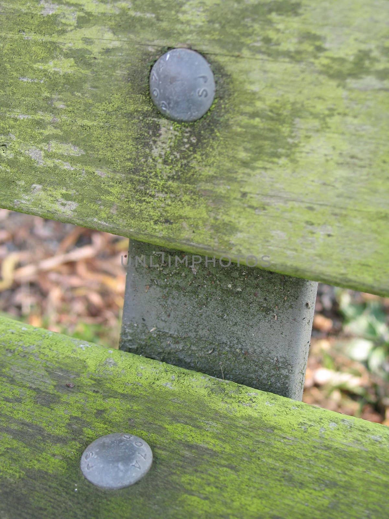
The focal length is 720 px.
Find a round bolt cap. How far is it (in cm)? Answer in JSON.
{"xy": [182, 85], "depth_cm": 19.2}
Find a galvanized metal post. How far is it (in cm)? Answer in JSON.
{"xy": [218, 318], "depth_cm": 24.6}
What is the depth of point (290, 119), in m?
0.191
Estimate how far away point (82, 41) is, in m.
0.202
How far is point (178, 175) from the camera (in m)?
0.202
